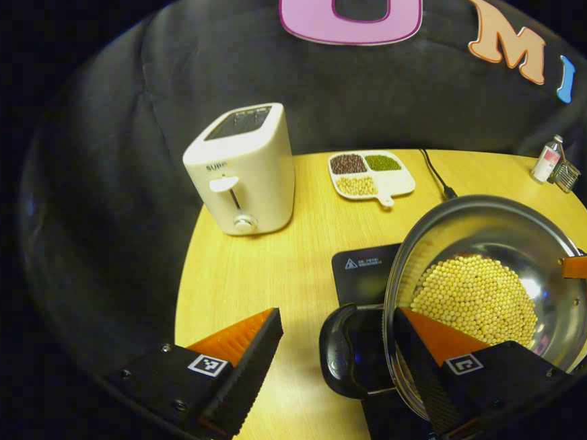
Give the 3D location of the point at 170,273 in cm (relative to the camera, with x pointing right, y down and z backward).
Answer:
(-35.7, 16.5, -52.4)

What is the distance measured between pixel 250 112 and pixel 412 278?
39.6 cm

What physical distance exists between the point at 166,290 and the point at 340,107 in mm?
686

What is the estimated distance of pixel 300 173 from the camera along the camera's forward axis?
0.42 m

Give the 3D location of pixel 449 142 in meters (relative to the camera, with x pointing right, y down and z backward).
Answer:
(0.390, -0.237, -0.414)

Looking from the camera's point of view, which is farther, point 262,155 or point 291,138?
point 291,138

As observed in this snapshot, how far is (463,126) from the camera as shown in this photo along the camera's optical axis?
363 mm

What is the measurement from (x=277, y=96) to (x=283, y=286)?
384mm

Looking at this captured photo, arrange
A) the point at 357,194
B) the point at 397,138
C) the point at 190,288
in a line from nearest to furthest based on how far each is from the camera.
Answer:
the point at 190,288, the point at 357,194, the point at 397,138

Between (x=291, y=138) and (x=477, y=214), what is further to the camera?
(x=291, y=138)

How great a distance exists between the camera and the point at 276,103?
0.35m

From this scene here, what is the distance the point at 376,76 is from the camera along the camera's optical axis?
1.002 feet

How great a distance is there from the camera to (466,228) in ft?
0.56

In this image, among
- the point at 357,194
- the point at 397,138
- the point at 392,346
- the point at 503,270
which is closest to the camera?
the point at 392,346

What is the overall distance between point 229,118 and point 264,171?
19.0 cm

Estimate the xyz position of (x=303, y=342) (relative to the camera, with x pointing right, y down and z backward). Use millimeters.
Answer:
(5, 157, -209)

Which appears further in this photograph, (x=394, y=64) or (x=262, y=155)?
(x=394, y=64)

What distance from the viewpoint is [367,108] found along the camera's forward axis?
14.70 inches

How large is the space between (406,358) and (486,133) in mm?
640

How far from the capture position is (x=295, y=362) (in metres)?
0.19

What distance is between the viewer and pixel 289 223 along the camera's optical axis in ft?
1.09

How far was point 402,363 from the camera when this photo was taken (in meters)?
0.10

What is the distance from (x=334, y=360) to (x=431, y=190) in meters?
0.38
